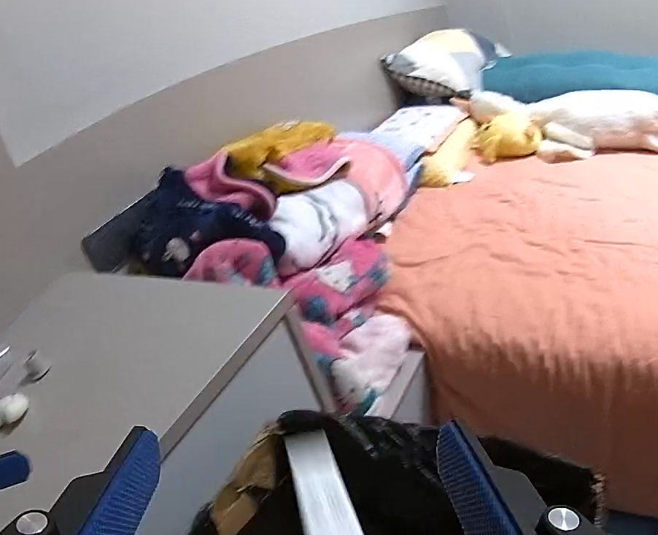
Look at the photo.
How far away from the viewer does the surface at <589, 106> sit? roughly 1196 millimeters
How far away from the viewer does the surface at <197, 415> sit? roughly 343 millimeters
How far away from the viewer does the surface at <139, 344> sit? roughly 433 millimeters
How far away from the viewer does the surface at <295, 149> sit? roughly 928 millimeters
